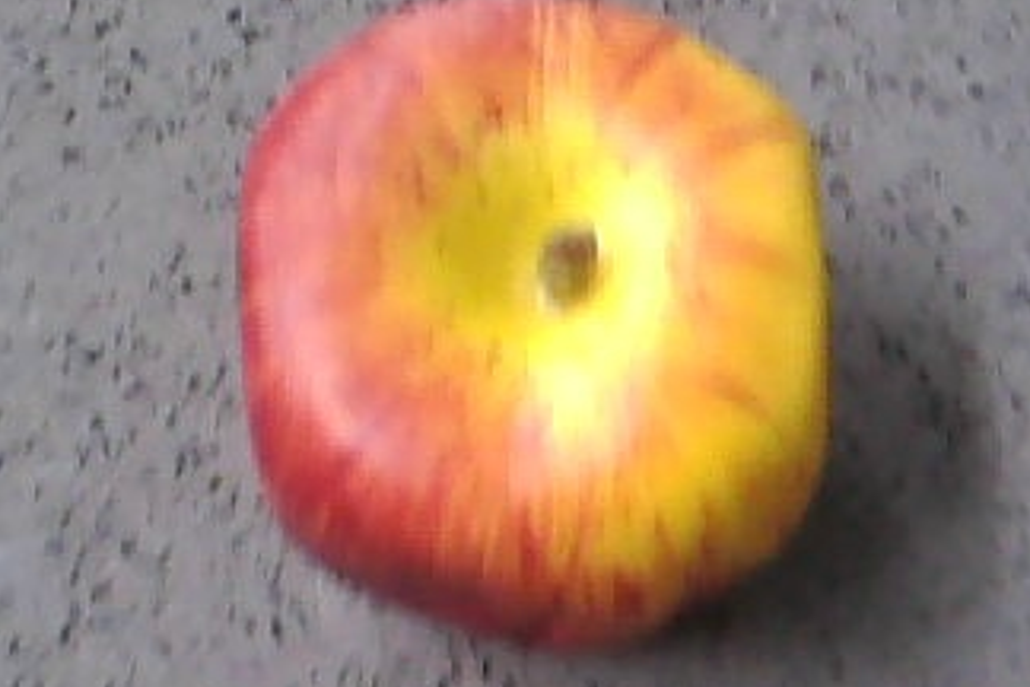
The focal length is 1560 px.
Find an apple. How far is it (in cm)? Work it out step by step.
Location: (535, 268)
Endpoints: (244, 328), (826, 310)
Span in the image = √((826 - 244)² + (328 - 310)²) = 582 px
Real span ≈ 5.7 cm
Distance from the camera = focal length · real span / span in the image = 1560 · 5.7 / 582 = 15.3 cm
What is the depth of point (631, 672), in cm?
20.7
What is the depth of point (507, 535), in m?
0.152
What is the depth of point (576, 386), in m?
0.153
